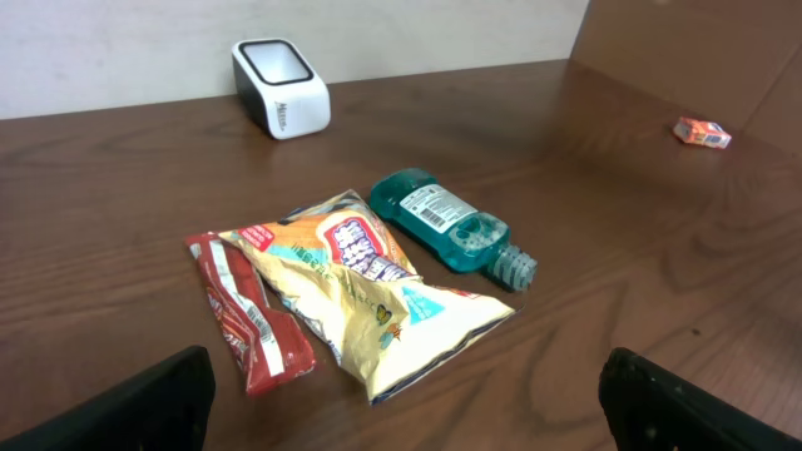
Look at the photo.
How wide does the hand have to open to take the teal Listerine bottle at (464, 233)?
About 55 millimeters
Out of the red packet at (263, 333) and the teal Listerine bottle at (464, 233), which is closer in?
The red packet
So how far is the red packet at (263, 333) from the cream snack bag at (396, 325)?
About 89 millimeters
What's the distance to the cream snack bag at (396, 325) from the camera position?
About 245 millimeters
